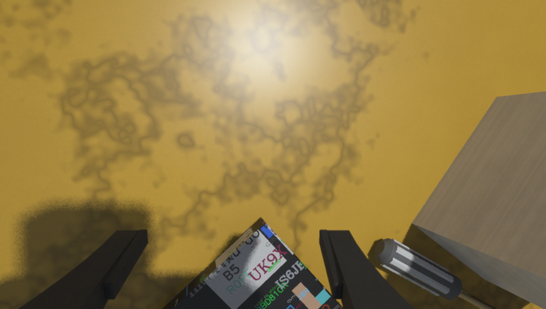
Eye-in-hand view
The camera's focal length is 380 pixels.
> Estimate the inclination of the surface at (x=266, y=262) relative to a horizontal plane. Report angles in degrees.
0 deg
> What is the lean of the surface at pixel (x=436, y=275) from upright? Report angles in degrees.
82 deg
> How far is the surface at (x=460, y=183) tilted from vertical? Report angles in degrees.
0 deg
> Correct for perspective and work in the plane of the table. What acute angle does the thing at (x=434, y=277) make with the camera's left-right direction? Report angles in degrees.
30 deg
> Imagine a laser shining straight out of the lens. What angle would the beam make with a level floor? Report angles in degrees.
77 deg
